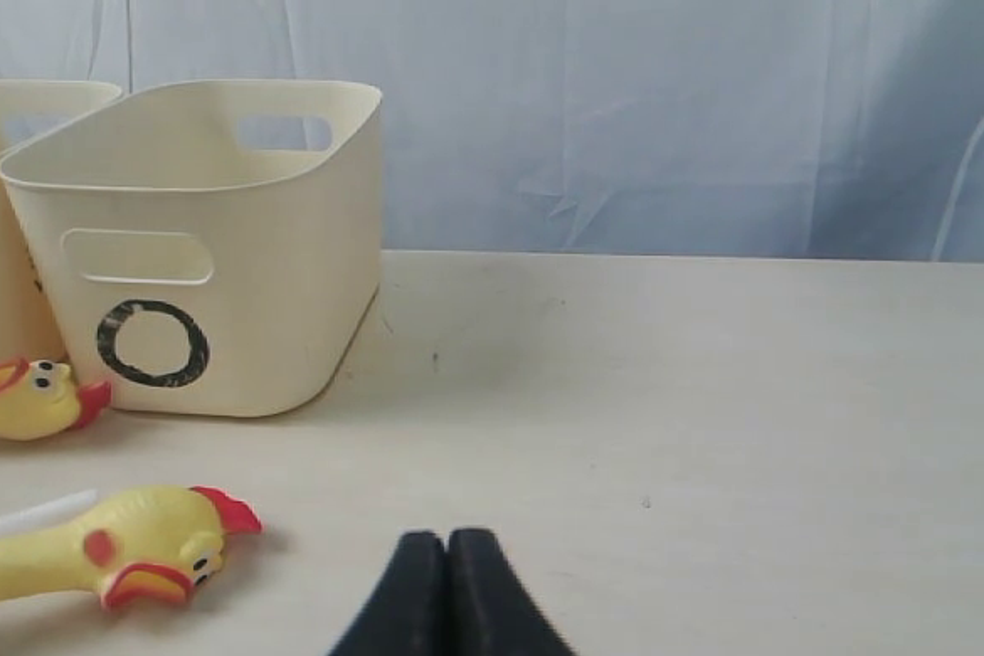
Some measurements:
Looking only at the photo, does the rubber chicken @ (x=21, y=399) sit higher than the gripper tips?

yes

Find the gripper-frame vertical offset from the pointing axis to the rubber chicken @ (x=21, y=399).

down 10.0 cm

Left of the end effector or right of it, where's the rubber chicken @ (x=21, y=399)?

left

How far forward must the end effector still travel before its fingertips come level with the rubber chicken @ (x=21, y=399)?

about 31.5 cm

